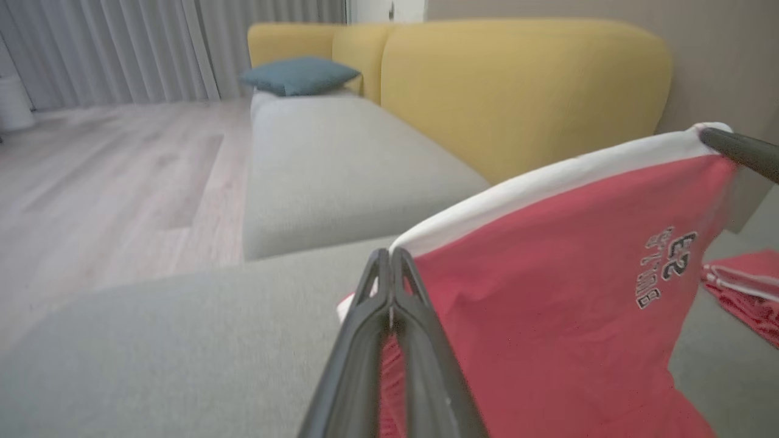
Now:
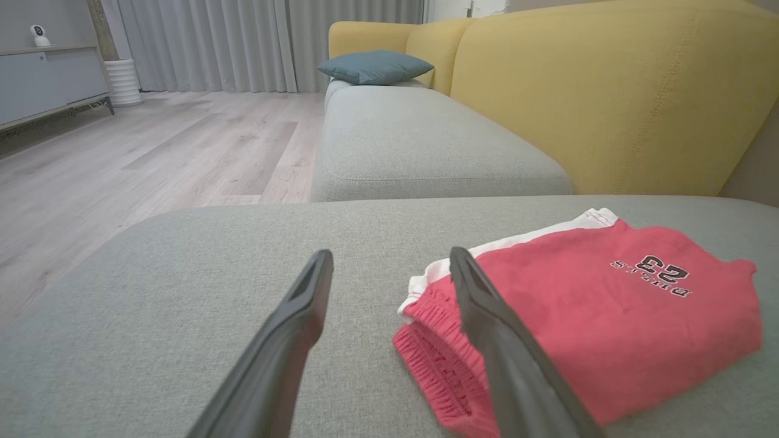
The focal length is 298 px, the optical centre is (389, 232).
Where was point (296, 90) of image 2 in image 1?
[218, 97]
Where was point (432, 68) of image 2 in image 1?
[359, 74]
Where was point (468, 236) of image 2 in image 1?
hidden
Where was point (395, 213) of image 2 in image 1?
[330, 273]
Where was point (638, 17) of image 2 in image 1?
[542, 42]
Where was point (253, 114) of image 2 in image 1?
[172, 128]
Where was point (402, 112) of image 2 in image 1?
[332, 132]
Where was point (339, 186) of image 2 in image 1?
[272, 232]
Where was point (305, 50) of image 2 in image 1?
[223, 54]
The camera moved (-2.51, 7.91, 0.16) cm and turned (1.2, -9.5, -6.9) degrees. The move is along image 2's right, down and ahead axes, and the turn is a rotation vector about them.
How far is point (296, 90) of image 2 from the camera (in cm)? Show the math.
Same point in image 1: (218, 97)
Lens distortion: small
Without the rotation = (218, 97) rotated by (-1.2, 9.5, 6.9) degrees = (295, 99)
Shift in y = 99 - 90 = 9 px, too small to triangulate
Depth ≈ 333.5 cm
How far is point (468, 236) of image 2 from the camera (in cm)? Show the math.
Same point in image 1: hidden, so can't triangulate
Depth ≈ 32.1 cm
